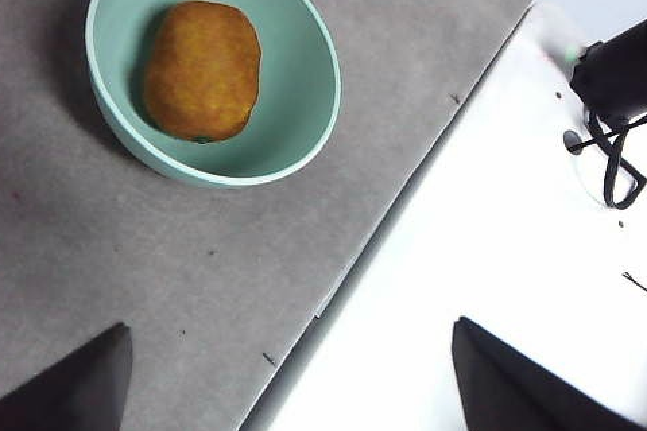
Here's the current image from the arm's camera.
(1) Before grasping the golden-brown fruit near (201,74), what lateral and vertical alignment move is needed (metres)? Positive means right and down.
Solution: [-0.043, -0.023]
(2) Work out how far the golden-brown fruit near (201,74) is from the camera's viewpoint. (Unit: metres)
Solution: 0.279
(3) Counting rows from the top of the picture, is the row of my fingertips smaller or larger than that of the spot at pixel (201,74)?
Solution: larger
